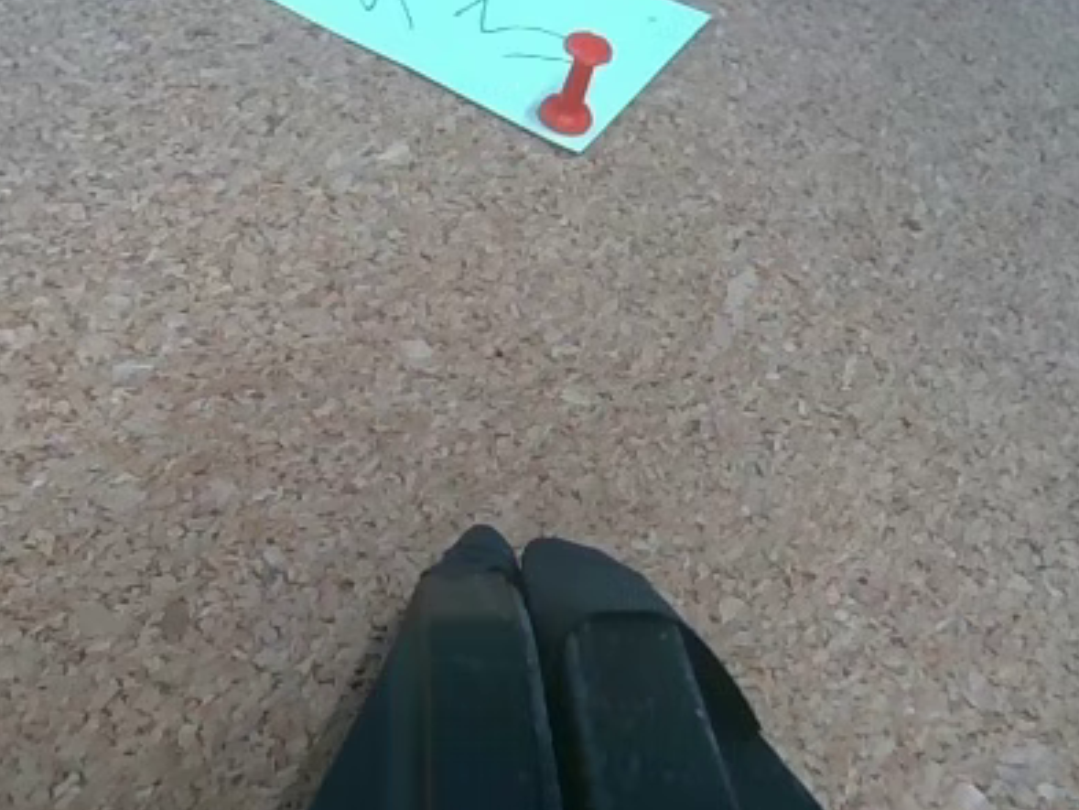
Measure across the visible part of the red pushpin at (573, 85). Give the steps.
True size ≈ 1.5 cm
Edges: (560, 133), (590, 30)
Size in pixels = sqrt((590 - 560)^2 + (133 - 30)^2) = 107 px
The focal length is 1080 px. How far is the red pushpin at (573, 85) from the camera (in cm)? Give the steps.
Distance from the camera = focal length * true size / size in pixels = 1080 * 1.5 / 107 = 15.1 cm
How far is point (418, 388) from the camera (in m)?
0.121
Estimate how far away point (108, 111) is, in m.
0.140
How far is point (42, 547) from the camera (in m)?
0.102
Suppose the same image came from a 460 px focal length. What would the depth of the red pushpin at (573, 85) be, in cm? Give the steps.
Distance from the camera = focal length * true size / size in pixels = 460 * 1.5 / 107 = 6.4 cm
